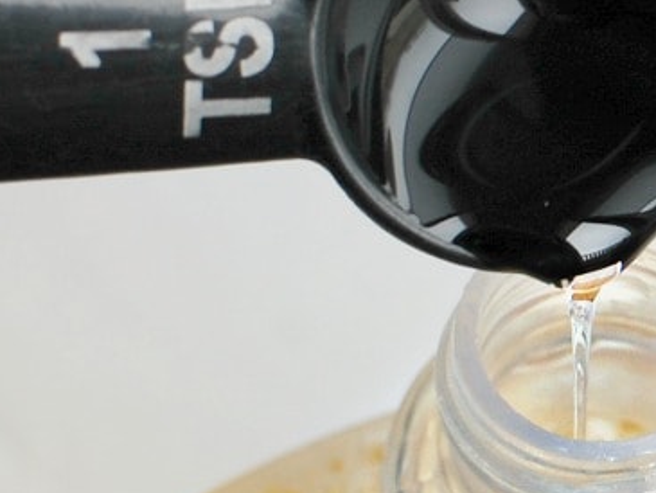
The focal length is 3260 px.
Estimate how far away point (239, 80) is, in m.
0.202
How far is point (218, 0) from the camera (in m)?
0.201
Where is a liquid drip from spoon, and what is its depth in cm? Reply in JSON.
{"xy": [583, 339], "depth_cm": 22.7}
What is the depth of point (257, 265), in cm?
30.7
